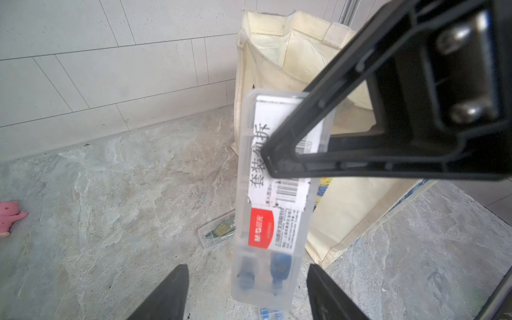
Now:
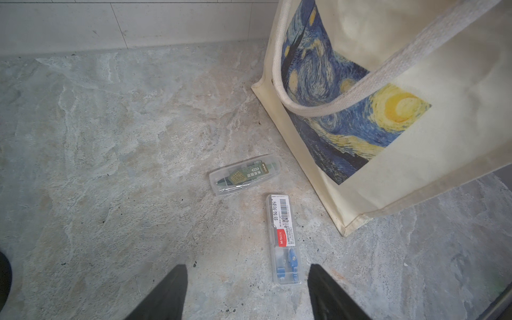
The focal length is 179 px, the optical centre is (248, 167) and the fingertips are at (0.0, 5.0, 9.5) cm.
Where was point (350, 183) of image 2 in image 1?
[311, 224]
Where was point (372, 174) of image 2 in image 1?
[322, 216]
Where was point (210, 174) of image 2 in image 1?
[199, 229]
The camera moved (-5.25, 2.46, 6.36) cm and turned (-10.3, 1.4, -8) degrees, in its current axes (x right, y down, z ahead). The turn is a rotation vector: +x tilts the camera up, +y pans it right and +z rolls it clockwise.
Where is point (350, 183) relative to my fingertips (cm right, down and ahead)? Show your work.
Same point in image 1: (311, 224)
Lens distortion: small
Without the rotation = (311, 224) rotated by (10.3, -1.4, 8) degrees = (298, 197)
Disparity in x = 298 - 350 = -52 px
Pixels from centre = 298 - 248 = 50 px
Depth = (focal length * move right - pixels from centre * move ahead) / disparity = (179 * (-5.25) - 50 * 6.36) / (-52) = (-939.75 - 318) / (-52) = -1257.75 / (-52) = 24.2 cm
Right of the camera = (x - centre x) * depth / focal length = (350 - 248) * 24.2 / 179 = 13.8 cm
Down from the camera = (y - centre y) * depth / focal length = (183 - 167) * 24.2 / 179 = 2.2 cm
Offset = (right, down, depth) - fingertips = (13.8, 2.2, 24.2) - (0.0, 5.0, 9.5) = (13.8, -2.8, 14.7) cm
If I closed now, would that point be between the fingertips? no
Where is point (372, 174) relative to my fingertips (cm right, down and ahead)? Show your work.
Same point in image 1: (322, 216)
Lens distortion: small
Without the rotation = (322, 216) rotated by (10.3, -1.4, 8) degrees = (309, 191)
Disparity in x = 309 - 372 = -63 px
Pixels from centre = 309 - 248 = 61 px
Depth = (focal length * move right - pixels from centre * move ahead) / disparity = (179 * (-5.25) - 61 * 6.36) / (-63) = (-939.75 - 387.96) / (-63) = -1327.71 / (-63) = 21.1 cm
Right of the camera = (x - centre x) * depth / focal length = (372 - 248) * 21.1 / 179 = 14.6 cm
Down from the camera = (y - centre y) * depth / focal length = (174 - 167) * 21.1 / 179 = 0.8 cm
Offset = (right, down, depth) - fingertips = (14.6, 0.8, 21.1) - (0.0, 5.0, 9.5) = (14.6, -4.2, 11.6) cm
If I closed now, would that point be between the fingertips? no
